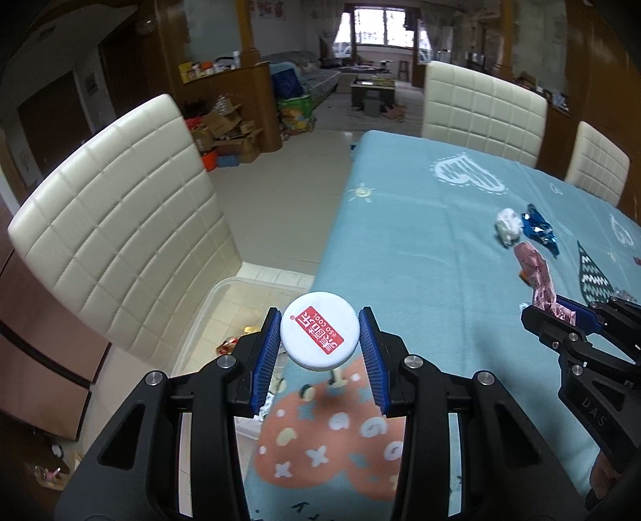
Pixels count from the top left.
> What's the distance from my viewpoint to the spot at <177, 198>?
About 41.3 cm.
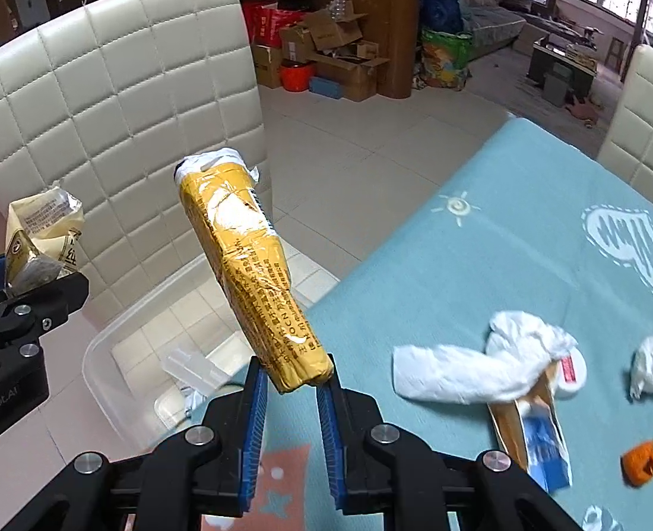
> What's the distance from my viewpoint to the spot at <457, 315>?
About 25.1 cm.
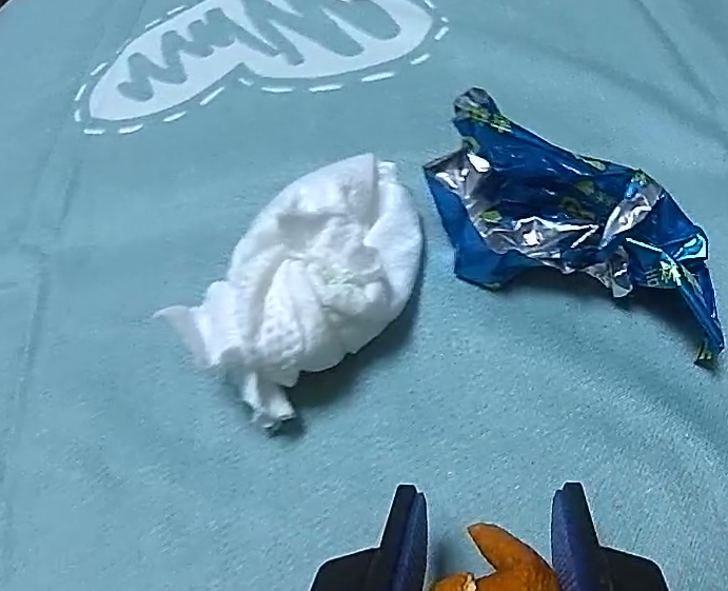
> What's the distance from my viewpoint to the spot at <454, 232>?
About 17.6 cm.
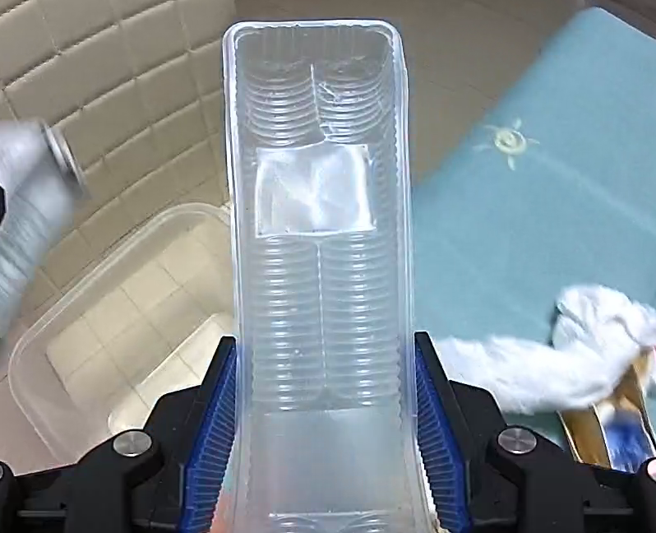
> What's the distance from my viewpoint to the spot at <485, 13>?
About 180.2 cm.
